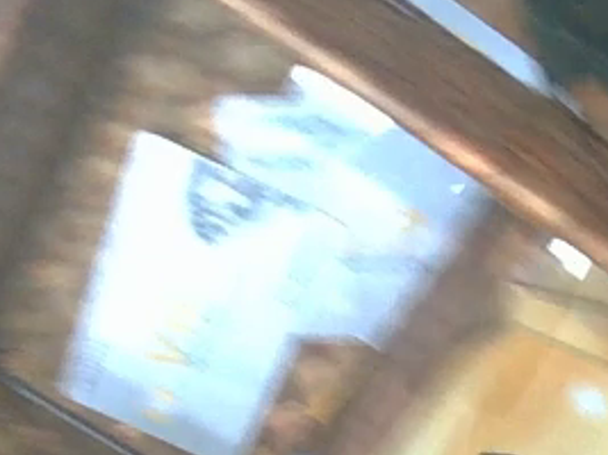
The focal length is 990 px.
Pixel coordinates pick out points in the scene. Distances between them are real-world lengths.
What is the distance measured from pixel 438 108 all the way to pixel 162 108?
9.8 cm

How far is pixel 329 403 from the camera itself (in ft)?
0.877

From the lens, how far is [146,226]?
10.34 inches

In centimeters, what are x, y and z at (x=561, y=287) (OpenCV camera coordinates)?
(6.4, 1.5, 24.0)

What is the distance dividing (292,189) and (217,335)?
0.047m

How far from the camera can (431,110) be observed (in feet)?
0.552

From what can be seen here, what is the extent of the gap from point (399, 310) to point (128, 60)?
9.0 centimetres

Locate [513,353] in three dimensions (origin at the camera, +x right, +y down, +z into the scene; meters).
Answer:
(0.054, 0.032, 0.248)

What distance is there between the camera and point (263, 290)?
261 mm

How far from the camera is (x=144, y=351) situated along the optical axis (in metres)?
0.275

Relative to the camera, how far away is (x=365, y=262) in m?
0.252

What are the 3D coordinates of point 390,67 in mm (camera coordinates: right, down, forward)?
(16, -28, 177)

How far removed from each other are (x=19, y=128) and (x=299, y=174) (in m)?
0.070

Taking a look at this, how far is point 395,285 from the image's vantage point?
0.252m

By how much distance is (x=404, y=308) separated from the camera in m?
0.253

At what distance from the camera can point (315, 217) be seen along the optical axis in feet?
0.824
